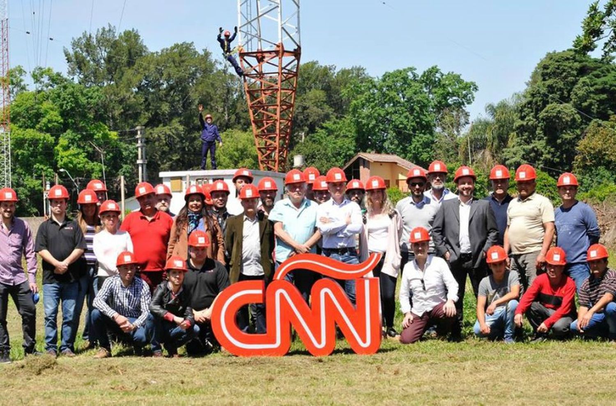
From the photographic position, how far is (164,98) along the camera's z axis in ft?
262

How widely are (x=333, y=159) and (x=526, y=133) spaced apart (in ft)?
73.1

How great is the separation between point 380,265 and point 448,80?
63544 mm

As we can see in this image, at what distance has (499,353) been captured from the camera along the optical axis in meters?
9.52

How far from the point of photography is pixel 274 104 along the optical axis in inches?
1900

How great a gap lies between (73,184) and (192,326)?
6344cm

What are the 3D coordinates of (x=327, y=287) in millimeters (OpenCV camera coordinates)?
(226, 1001, 9805)

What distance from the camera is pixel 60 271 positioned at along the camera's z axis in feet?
33.5

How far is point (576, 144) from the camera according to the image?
52.1 metres

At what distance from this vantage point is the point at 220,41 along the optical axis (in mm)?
40656

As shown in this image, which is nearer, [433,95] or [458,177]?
[458,177]

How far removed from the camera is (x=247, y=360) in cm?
948

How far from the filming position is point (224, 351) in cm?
1032

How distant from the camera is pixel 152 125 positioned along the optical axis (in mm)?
79938

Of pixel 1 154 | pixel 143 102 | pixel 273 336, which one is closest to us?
pixel 273 336

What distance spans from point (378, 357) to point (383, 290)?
5.60 feet

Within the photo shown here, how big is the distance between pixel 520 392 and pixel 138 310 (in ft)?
16.0

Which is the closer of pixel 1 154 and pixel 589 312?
pixel 589 312

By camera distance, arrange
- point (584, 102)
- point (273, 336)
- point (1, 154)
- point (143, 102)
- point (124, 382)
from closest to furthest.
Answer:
point (124, 382)
point (273, 336)
point (584, 102)
point (1, 154)
point (143, 102)

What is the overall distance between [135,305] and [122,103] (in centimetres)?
7072

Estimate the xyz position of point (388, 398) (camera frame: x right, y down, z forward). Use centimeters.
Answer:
(72, 174, 736)

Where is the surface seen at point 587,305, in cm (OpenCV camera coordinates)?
(346, 127, 1021)
